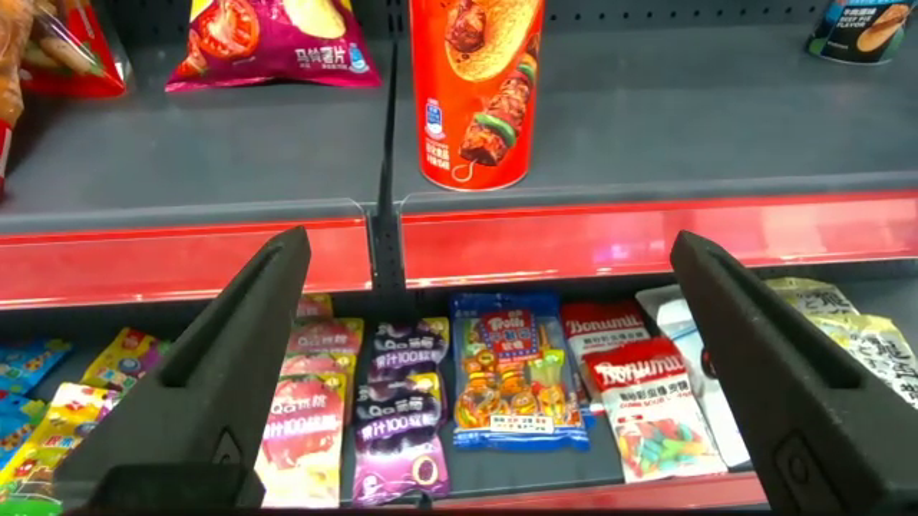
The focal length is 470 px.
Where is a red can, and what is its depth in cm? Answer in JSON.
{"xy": [474, 86], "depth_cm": 22.0}
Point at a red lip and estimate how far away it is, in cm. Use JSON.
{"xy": [603, 228], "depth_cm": 25.2}
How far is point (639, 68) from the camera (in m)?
0.403
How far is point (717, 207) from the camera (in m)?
0.250
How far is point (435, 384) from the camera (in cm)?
62.0
